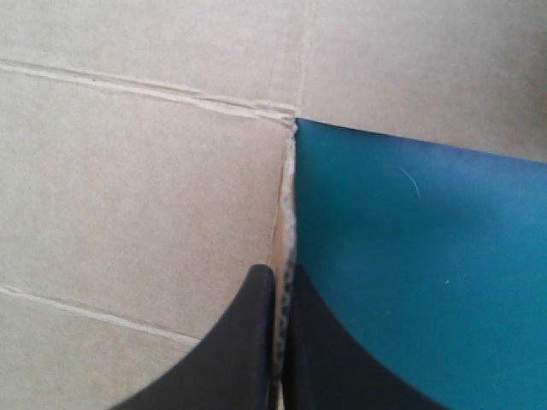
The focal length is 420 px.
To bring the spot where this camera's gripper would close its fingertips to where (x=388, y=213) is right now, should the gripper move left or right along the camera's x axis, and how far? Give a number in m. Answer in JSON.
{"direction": "right", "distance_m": 0.040}

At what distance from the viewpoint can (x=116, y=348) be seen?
0.618 ft

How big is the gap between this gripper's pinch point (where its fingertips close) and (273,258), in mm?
37

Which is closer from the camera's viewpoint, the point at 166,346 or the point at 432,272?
the point at 432,272

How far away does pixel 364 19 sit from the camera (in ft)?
0.45

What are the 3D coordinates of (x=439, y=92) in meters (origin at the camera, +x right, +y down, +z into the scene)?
(0.054, -0.030, 0.138)

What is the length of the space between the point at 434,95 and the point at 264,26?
0.06m

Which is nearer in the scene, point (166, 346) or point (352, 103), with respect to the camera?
point (352, 103)

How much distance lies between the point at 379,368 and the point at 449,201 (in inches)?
3.55

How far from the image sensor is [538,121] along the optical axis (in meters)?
0.14

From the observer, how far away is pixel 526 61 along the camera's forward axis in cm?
13.1

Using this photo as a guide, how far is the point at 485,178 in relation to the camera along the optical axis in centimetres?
14.3

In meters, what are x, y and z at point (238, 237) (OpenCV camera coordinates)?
(-0.013, 0.021, 0.165)

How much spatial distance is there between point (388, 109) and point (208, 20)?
6.9 centimetres

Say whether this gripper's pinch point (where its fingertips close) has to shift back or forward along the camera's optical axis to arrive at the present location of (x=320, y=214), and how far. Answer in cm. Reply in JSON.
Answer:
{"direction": "forward", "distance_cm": 3.4}

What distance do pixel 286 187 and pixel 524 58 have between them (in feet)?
0.28

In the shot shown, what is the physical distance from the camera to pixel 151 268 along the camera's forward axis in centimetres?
17.5

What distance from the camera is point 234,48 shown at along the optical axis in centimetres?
14.7

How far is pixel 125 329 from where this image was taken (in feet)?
0.61

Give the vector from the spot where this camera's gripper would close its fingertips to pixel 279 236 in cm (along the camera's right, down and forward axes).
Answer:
(0.1, -1.3, 3.5)

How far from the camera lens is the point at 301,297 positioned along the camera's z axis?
98mm

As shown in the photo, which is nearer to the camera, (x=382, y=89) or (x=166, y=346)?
(x=382, y=89)

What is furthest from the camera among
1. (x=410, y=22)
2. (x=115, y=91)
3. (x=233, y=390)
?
(x=115, y=91)

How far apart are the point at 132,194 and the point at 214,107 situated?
1.95 inches

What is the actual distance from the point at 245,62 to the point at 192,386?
0.11m

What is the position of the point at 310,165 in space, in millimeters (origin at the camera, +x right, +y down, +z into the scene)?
(14, -7, 153)

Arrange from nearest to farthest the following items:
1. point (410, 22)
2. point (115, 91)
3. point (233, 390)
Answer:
point (233, 390) < point (410, 22) < point (115, 91)
